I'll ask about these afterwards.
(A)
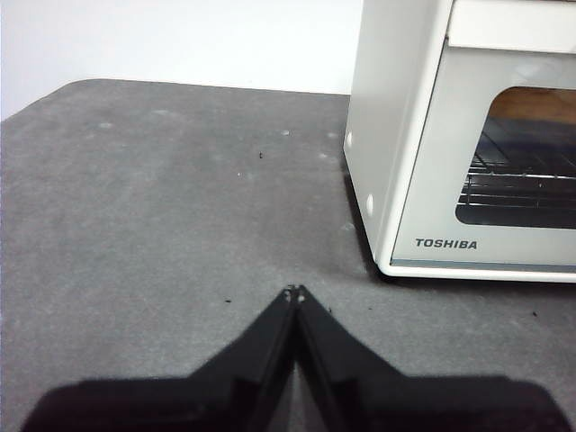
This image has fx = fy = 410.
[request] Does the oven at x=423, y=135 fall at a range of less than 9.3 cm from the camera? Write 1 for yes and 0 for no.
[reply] 0
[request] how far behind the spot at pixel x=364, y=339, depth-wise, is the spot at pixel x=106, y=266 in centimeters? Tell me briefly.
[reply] 4.4 cm, approximately.
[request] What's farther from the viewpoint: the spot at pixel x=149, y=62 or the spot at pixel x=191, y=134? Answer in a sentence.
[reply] It would be the spot at pixel x=149, y=62.
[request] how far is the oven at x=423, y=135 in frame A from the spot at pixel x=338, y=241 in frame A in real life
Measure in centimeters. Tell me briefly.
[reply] 14.4 cm
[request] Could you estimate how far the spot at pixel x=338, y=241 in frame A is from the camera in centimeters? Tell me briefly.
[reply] Somewhere near 34.9 cm.
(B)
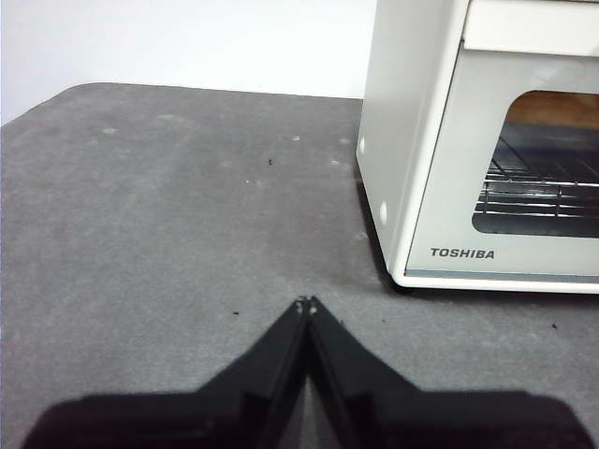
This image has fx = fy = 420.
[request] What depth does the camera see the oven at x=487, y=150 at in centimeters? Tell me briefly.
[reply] Somewhere near 23.0 cm.
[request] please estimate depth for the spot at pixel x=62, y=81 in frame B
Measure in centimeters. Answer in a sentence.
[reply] The spot at pixel x=62, y=81 in frame B sits about 69.8 cm away.
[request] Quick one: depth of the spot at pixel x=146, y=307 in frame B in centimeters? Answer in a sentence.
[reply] I'd say 28.4 cm.
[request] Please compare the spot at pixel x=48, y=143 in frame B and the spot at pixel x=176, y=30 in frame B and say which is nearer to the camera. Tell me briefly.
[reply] Going with the spot at pixel x=48, y=143 in frame B.
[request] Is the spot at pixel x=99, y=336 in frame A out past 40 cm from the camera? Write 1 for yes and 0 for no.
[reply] 0
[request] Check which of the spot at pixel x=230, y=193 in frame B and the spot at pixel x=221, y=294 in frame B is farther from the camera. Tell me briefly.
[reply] Looks like the spot at pixel x=230, y=193 in frame B.
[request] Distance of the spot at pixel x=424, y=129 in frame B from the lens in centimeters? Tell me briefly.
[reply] Maybe 22.6 cm.
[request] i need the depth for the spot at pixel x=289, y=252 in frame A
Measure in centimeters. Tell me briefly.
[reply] Somewhere near 33.3 cm.
